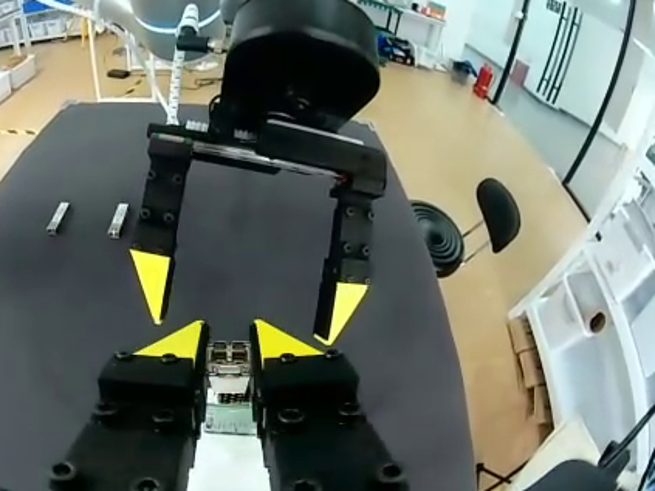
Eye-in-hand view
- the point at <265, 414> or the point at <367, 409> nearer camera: The point at <265, 414>.
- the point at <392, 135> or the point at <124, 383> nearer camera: The point at <124, 383>.
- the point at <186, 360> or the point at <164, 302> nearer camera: The point at <186, 360>.
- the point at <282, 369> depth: 9cm.
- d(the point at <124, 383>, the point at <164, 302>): 9cm.
